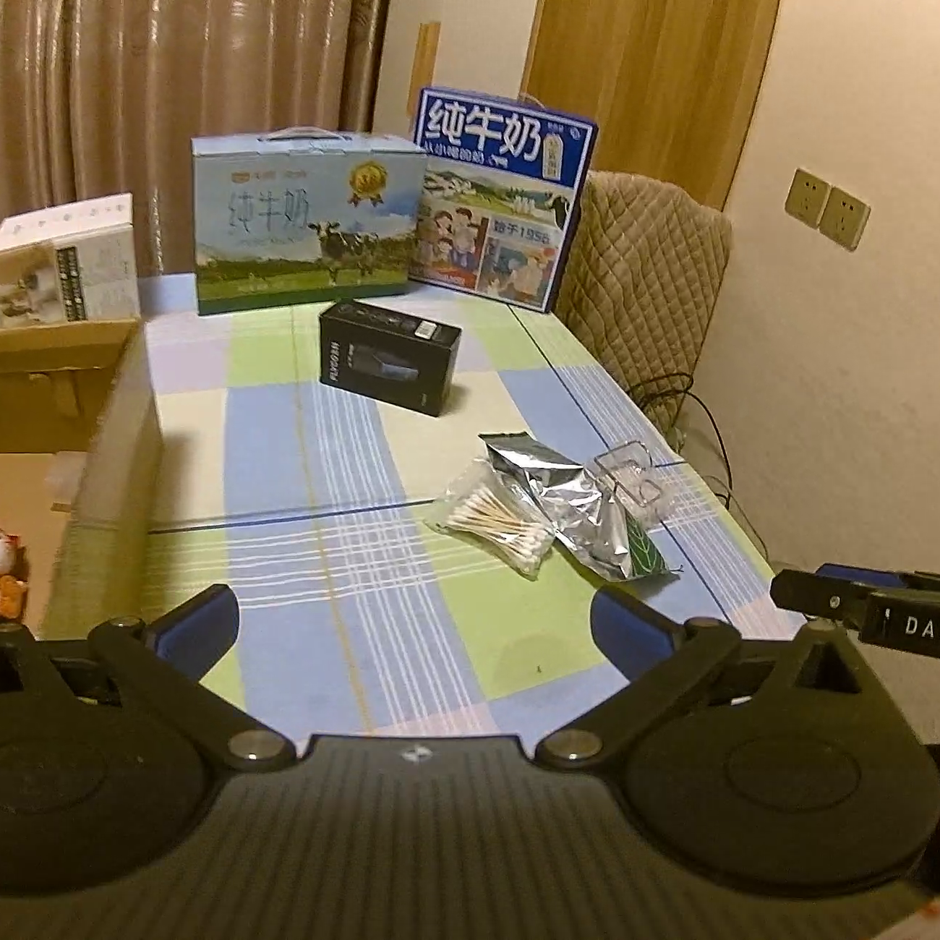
<question>Which vertical rule-of-thirds line is the cardboard box seen at [294, 217] nearer to: right or left?</question>
<answer>Left</answer>
<question>If someone blew on the cardboard box seen at [294, 217] from the side facing away from the middle of the photo, which way would it drift in the image, left or right?</question>
<answer>Right</answer>
